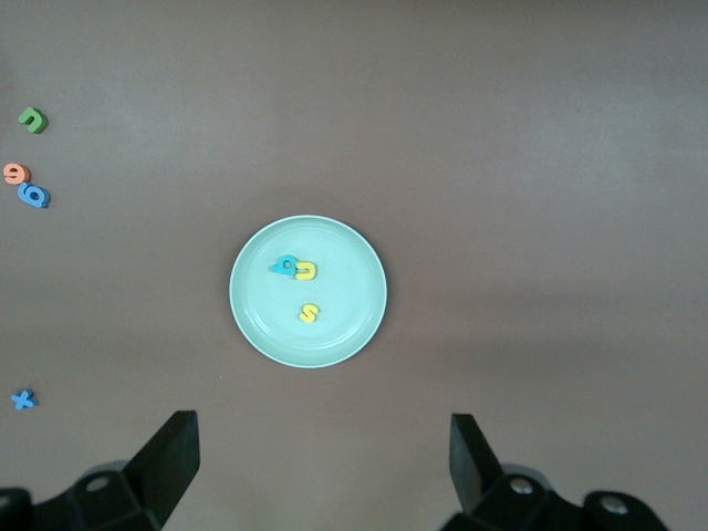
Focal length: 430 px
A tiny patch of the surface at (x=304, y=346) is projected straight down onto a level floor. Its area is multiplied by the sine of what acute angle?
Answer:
71°
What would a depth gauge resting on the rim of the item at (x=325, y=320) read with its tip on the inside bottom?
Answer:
17 mm
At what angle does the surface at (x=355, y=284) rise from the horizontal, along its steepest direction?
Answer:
6°
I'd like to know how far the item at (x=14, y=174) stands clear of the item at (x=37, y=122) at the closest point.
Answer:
43 mm
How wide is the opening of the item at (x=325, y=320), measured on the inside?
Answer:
187 mm
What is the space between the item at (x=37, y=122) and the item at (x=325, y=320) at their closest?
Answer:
282 mm
